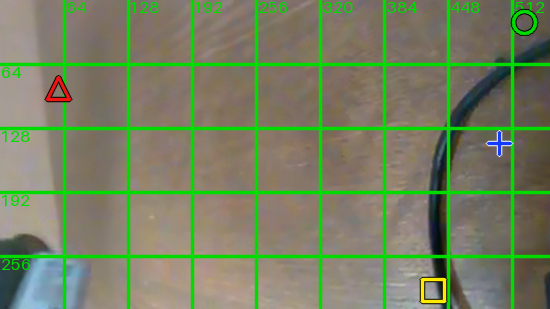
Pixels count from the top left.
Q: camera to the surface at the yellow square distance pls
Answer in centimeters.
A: 17.6
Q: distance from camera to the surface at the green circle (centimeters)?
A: 14.4
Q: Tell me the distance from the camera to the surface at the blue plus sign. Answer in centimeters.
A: 15.2
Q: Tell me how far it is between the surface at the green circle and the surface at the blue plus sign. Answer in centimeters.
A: 3.2
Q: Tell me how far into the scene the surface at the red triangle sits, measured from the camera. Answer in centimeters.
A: 65.6
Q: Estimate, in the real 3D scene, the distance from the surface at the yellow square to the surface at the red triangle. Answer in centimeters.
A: 56.7
